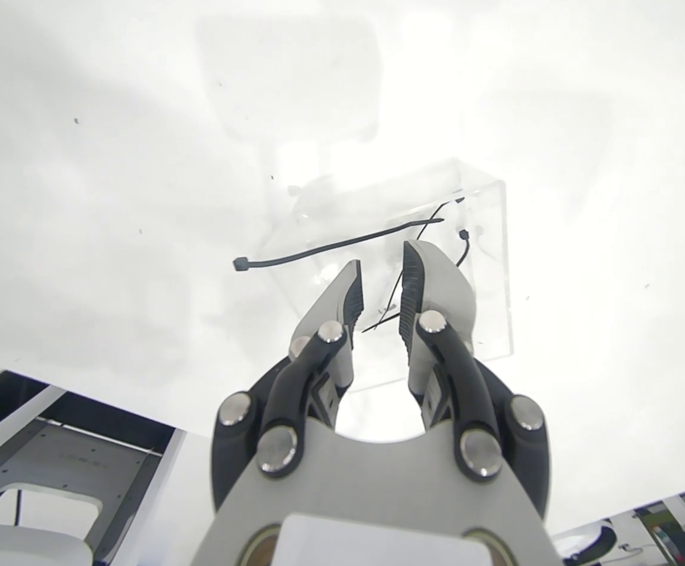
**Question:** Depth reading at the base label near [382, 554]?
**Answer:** The picture puts the base label near [382, 554] at a depth of 0.051 meters.

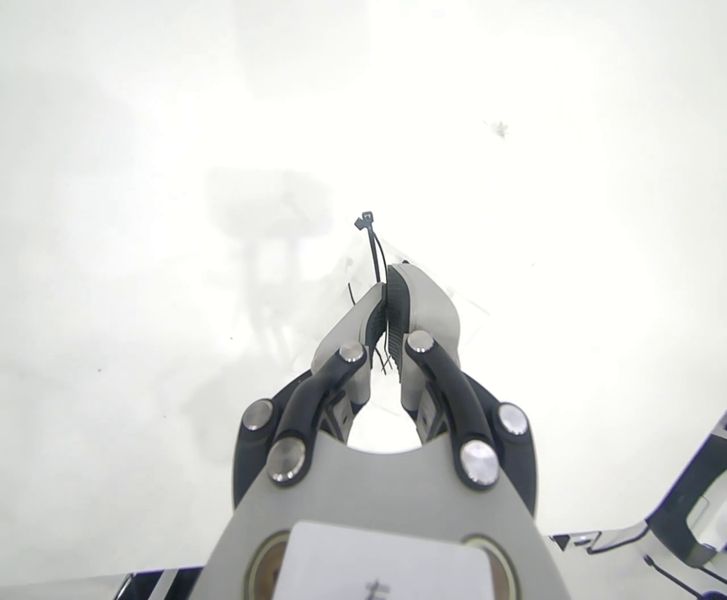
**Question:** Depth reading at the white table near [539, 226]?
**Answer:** The picture puts the white table near [539, 226] at a depth of 0.200 meters.

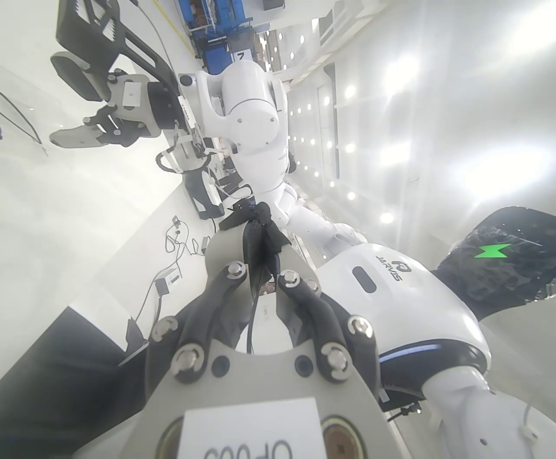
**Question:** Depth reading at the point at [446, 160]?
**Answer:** The picture puts the point at [446, 160] at a depth of 3.094 meters.

